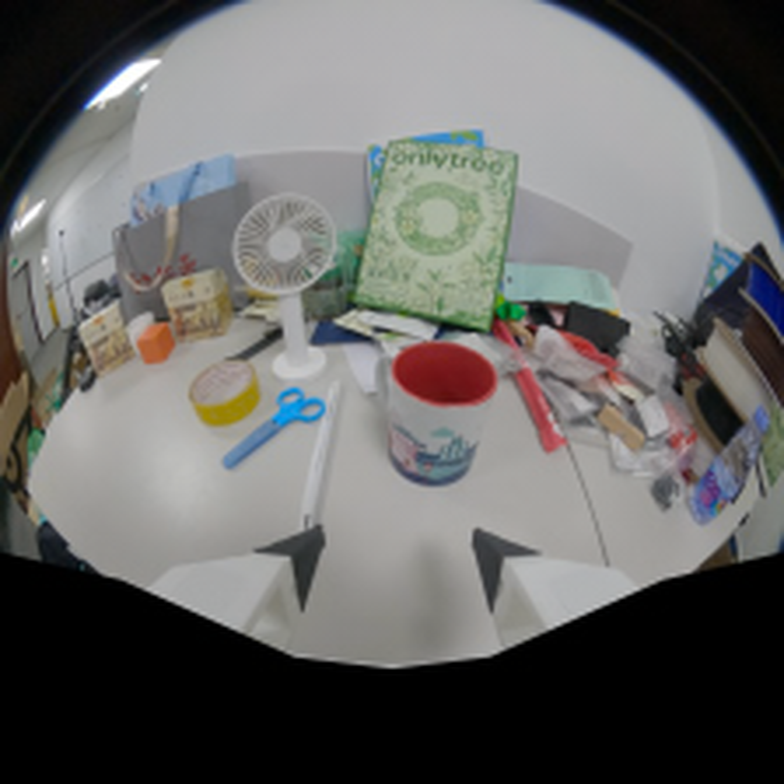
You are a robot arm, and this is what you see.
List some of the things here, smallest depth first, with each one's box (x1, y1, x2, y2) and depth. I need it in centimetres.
1. white pen: [301, 382, 340, 528]; 25.4 cm
2. white handheld fan: [234, 192, 336, 382]; 26.3 cm
3. red and white mug: [378, 343, 497, 486]; 28.0 cm
4. clear plastic bag: [564, 416, 609, 448]; 29.2 cm
5. clear plastic bag: [539, 371, 598, 424]; 29.8 cm
6. blue scissors: [224, 388, 326, 469]; 31.1 cm
7. clear plastic bag: [532, 326, 606, 382]; 33.0 cm
8. yellow tape roll: [189, 360, 259, 427]; 34.1 cm
9. clear plastic bag: [441, 332, 522, 378]; 34.7 cm
10. orange cube: [136, 322, 175, 364]; 36.9 cm
11. gray paper bag: [112, 182, 248, 322]; 37.5 cm
12. small beige box: [161, 270, 234, 343]; 39.7 cm

